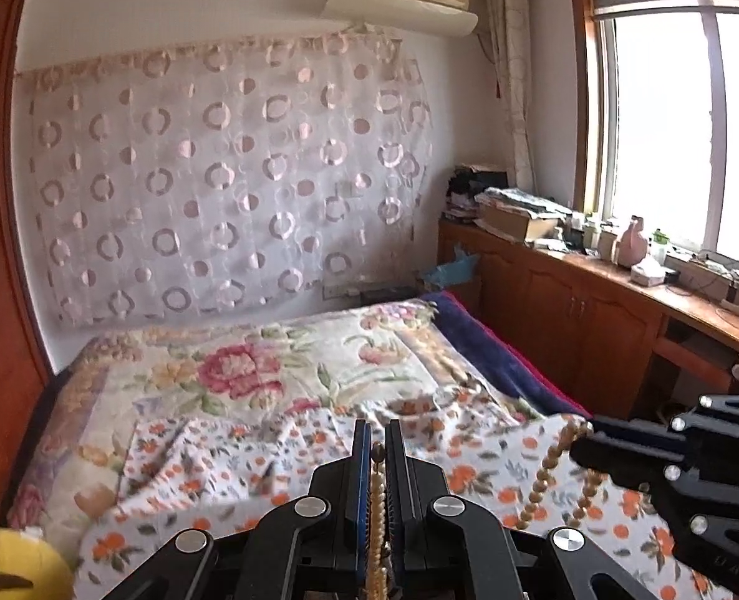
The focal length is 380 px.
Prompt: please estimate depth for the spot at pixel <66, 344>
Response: 1.70 metres

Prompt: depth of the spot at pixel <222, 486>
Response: 0.63 metres

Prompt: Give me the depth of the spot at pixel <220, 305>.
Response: 2.05 metres

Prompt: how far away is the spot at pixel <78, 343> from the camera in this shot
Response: 1.73 metres

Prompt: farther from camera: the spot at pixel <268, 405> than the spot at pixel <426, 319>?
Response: no

